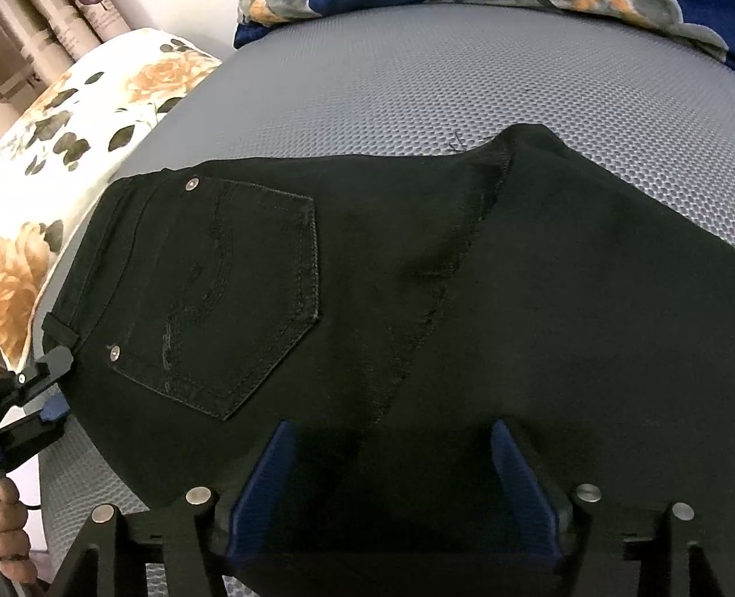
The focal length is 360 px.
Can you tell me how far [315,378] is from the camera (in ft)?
0.455

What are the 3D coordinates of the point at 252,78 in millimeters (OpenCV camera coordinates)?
(-142, -270, 358)

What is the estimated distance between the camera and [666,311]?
103 mm

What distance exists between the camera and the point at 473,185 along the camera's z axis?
0.152 m

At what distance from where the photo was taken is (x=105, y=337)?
0.594 ft

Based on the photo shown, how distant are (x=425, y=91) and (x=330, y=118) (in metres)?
0.073

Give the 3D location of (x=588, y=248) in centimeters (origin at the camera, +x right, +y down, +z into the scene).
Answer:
(8.8, -2.2, 12.3)

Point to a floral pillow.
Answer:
[62,168]

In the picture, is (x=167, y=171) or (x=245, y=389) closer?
(x=245, y=389)

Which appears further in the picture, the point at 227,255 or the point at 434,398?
the point at 227,255

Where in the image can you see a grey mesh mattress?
[449, 71]

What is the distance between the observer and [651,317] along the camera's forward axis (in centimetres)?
10.4

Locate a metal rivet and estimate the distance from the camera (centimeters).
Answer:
(192, 184), 19.9 centimeters

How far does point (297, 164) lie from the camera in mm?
195

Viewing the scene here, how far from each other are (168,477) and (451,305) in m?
0.146

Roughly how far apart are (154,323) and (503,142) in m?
0.207

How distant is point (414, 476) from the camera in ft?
0.339

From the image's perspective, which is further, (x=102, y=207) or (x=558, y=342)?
(x=102, y=207)

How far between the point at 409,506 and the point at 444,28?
404 mm

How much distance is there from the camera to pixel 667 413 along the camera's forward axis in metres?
0.087
